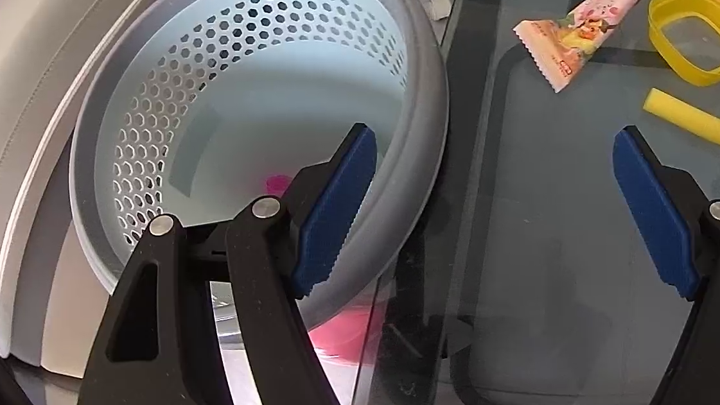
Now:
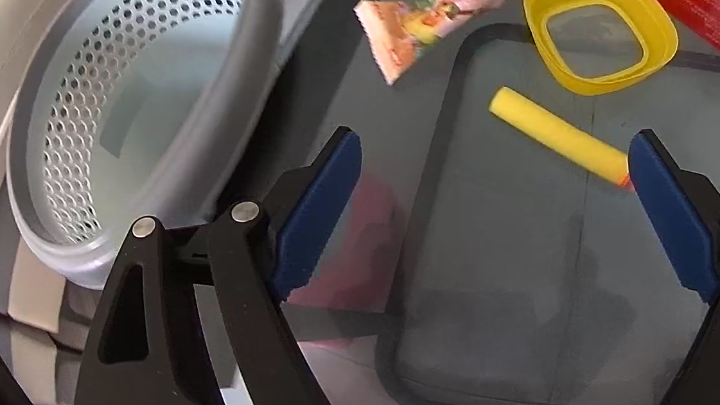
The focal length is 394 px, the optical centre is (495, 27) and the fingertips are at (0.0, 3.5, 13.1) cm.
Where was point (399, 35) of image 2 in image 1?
[561, 49]
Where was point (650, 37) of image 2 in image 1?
out of view
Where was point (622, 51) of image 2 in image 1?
[715, 51]
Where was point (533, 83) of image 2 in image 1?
[663, 82]
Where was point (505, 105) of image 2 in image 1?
[656, 102]
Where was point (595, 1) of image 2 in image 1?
[689, 13]
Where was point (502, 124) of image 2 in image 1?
[654, 119]
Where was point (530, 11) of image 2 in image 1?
[652, 23]
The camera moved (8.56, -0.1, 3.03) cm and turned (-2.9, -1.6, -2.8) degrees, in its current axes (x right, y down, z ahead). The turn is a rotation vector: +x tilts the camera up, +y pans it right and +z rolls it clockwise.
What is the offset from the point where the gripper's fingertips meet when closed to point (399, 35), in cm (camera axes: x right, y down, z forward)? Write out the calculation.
Match in image 1: (561, 49)
Lens distortion: small
Corrected for the turn = (561, 49) rotated by (2.9, 1.6, 2.8) degrees = (572, 33)
Shift in x = 572 - 399 = 173 px
Pixels from centre = 572 - 495 = 77 px
Depth = (focal length * move right - pixels from centre * move ahead) / shift = (394 * 8.56 - 77 * 3.03) / 173 = (3372.64 - 233.31) / 173 = 3139.33 / 173 = 18.1 cm
Right of the camera = (x - centre x) * depth / focal length = (399 - 495) * 18.1 / 394 = -4.4 cm
Down from the camera = (y - centre y) * depth / focal length = (35 - 27) * 18.1 / 394 = 0.4 cm
From the fingertips = (right, down, depth) - fingertips = (-4.4, 0.4, 18.1) - (0.0, 3.5, 13.1) = (-4.4, -3.1, 5.0) cm
If I closed now, would that point be between the fingertips? no
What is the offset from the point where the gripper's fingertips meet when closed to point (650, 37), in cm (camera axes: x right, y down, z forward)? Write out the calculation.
Match in image 1: out of view, so can't triangulate
Depth: about 19.3 cm
Right of the camera: about 8.1 cm
Down from the camera: about 0.5 cm
From the fingertips = (right, down, depth) - fingertips = (8.1, 0.5, 19.3) - (0.0, 3.5, 13.1) = (8.1, -3.0, 6.2) cm
If I closed now, would that point be between the fingertips? no
